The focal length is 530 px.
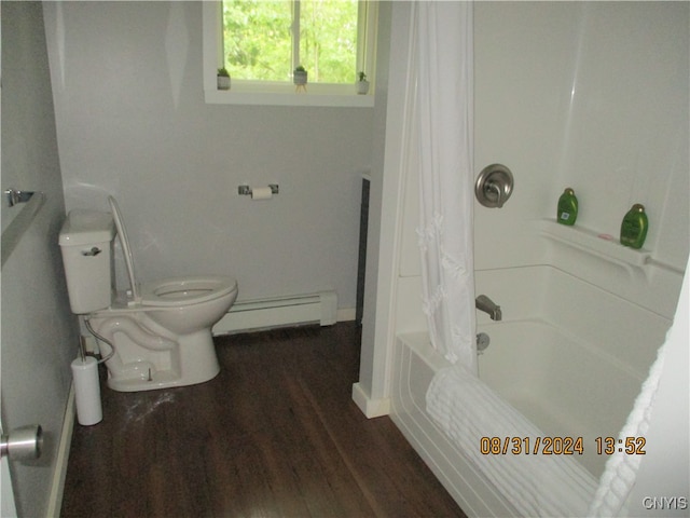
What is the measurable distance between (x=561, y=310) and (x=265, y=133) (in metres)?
1.66

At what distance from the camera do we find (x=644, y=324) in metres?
1.88

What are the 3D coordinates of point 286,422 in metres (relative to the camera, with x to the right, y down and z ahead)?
(-0.25, 0.68, 2.22)

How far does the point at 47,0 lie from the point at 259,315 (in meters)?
1.74

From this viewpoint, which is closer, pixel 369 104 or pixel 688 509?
pixel 688 509

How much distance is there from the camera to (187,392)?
7.95 feet

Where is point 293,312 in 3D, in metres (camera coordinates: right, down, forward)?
(-0.29, 0.30, 2.99)

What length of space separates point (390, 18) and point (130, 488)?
1916mm

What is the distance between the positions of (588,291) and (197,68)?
79.0 inches

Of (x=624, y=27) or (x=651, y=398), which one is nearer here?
(x=651, y=398)

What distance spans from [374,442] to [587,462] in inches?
31.3

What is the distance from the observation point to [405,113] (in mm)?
1907

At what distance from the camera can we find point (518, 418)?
1.57 m

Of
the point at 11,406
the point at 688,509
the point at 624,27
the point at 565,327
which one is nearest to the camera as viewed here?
the point at 688,509

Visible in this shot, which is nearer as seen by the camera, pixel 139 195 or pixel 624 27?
pixel 624 27

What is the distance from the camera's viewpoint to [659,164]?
181 cm

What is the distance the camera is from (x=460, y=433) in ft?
5.52

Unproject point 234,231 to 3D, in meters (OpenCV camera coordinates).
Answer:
(-0.59, -0.15, 2.82)

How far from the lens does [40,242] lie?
1.89m

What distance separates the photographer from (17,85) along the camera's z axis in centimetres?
172

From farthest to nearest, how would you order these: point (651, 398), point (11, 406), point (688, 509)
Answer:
point (11, 406)
point (651, 398)
point (688, 509)

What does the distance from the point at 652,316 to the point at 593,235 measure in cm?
36

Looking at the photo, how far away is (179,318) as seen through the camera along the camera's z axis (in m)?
2.35
